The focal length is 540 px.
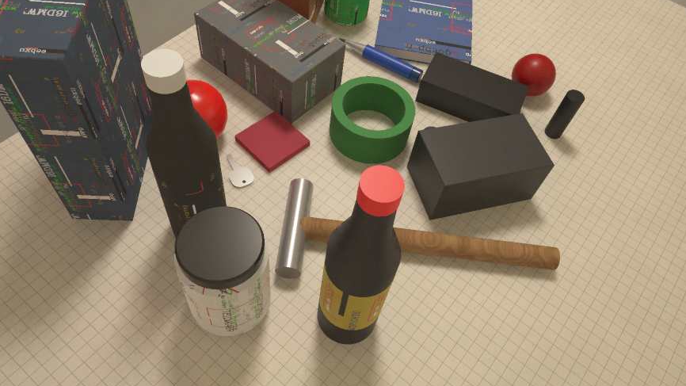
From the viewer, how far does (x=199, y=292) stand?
43.8 cm

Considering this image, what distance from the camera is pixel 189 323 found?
0.524 m

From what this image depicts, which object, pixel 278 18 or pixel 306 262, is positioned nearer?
pixel 306 262

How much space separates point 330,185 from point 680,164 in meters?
0.459

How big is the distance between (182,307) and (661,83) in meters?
0.727

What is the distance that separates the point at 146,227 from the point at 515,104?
0.465 m

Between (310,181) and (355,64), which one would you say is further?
(355,64)

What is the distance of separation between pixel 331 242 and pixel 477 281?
0.227 m

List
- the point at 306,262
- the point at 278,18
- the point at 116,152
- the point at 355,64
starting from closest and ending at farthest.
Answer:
the point at 116,152
the point at 306,262
the point at 278,18
the point at 355,64

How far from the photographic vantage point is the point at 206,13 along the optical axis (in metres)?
0.673

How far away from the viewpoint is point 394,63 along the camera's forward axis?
73.6 centimetres

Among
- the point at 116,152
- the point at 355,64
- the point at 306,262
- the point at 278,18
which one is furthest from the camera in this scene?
the point at 355,64

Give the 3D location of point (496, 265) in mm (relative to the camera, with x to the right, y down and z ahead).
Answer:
(168, 80, 593)

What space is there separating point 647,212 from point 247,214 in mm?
490

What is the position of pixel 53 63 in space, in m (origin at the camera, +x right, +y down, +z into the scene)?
(-0.213, -0.095, 0.397)

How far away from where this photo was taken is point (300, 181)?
1.965 feet

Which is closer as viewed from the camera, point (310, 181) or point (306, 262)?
point (306, 262)

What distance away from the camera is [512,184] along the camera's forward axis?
601 mm

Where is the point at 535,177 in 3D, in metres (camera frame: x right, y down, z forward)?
(0.215, -0.018, 0.603)

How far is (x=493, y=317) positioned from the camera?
0.558 metres

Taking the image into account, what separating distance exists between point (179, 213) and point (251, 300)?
116mm

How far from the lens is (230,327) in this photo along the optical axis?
0.497m

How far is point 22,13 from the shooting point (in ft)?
1.371
